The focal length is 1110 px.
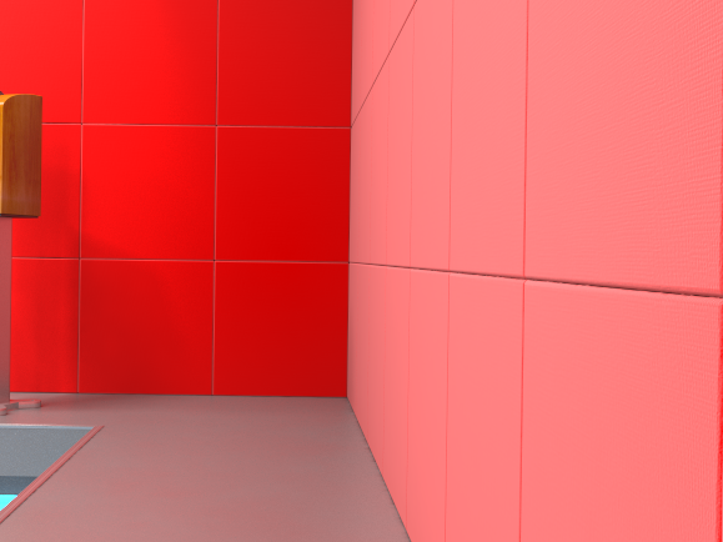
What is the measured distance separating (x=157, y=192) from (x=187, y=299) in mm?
409

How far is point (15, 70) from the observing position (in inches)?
158

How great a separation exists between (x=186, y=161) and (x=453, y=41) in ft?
8.47

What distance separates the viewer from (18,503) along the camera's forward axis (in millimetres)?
2234

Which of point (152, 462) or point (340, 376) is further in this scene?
point (340, 376)

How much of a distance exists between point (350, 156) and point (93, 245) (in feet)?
3.31

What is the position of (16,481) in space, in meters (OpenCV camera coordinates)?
(-1.09, 0.67, 3.45)

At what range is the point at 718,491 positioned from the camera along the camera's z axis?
0.62 m

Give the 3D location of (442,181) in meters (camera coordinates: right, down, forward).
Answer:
(0.12, -0.14, 1.69)

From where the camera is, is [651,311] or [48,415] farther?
[48,415]

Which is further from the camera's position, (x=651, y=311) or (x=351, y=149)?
(x=351, y=149)

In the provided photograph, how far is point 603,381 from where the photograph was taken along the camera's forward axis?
2.74ft

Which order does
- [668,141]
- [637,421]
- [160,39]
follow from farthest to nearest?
[160,39]
[637,421]
[668,141]

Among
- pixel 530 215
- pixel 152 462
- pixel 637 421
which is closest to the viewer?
pixel 637 421

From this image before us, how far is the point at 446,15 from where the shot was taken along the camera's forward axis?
1.67 m

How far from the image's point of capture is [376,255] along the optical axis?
114 inches

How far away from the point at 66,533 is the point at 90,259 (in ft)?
7.02

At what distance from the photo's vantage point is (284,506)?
2.30 m

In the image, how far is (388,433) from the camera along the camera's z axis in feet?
8.15

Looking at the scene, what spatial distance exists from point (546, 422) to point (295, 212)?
312cm

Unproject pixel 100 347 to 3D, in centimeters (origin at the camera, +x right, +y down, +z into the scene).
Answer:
(-97, 28, 405)

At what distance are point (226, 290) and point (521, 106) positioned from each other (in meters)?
3.02

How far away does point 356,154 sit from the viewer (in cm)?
376
